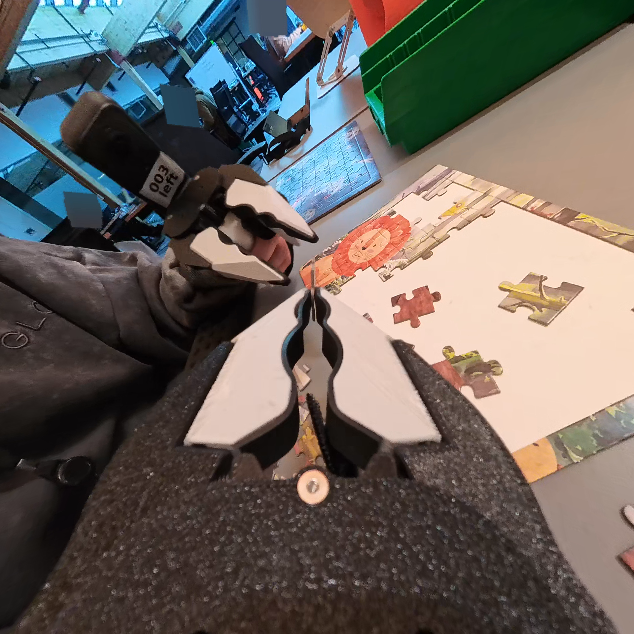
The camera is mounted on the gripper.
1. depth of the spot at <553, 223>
0.204 m
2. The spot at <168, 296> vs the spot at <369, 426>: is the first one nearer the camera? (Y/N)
N
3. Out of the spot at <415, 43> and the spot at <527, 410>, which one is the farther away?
the spot at <415, 43>
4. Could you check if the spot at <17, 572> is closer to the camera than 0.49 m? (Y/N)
Y
